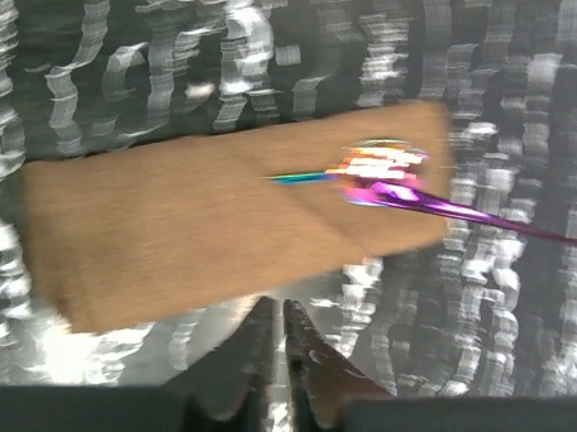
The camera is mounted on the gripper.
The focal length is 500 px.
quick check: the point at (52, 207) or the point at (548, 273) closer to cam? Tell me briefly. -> The point at (52, 207) is in front.
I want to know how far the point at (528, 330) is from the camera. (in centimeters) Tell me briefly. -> About 44.5 cm from the camera.
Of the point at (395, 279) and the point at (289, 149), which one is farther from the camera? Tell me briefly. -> It's the point at (395, 279).
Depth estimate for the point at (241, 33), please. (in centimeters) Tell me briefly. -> Maybe 26.5 cm.
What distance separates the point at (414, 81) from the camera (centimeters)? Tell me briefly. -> The camera is 33.9 cm from the point at (414, 81).
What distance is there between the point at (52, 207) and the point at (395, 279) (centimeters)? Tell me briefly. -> Approximately 23.0 cm.
